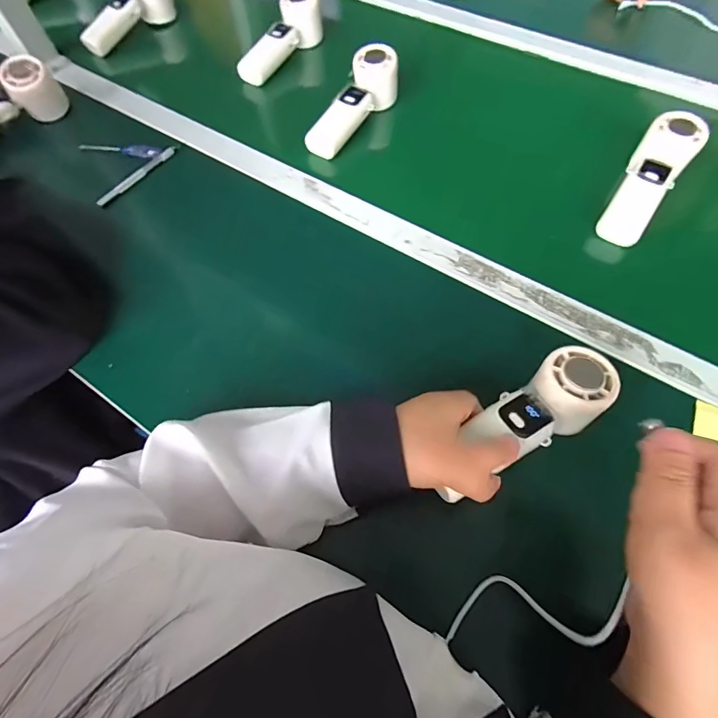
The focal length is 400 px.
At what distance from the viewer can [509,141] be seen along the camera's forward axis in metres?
0.763

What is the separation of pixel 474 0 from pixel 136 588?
93.4 centimetres

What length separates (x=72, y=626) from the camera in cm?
15.6

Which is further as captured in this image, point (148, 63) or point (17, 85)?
point (148, 63)

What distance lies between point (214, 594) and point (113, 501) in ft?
0.319

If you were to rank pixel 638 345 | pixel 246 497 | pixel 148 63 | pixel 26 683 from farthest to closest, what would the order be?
pixel 148 63
pixel 638 345
pixel 246 497
pixel 26 683

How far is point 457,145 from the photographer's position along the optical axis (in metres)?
0.784

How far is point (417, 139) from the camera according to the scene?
2.583 feet

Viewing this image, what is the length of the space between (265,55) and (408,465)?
62.1 centimetres

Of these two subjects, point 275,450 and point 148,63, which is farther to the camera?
point 148,63

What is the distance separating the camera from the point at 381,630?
0.220 metres

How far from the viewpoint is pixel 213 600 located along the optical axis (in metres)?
0.201

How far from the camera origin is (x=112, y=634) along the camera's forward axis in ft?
0.537

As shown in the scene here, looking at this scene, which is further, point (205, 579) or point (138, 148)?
point (138, 148)

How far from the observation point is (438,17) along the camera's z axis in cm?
71.2

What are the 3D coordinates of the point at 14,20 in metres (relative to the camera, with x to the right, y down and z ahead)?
(-0.498, -0.490, 0.583)

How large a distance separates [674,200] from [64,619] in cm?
129.3

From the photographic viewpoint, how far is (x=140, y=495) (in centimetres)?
26.6

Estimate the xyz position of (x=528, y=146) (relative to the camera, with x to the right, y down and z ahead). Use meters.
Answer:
(0.318, -0.397, 0.756)

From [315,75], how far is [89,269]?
0.498 metres

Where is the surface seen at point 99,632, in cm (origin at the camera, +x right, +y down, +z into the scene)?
(-10.3, 10.9, 16.1)

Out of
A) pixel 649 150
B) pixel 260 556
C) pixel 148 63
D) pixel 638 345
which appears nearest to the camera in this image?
pixel 260 556

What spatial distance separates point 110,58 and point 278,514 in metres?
0.789
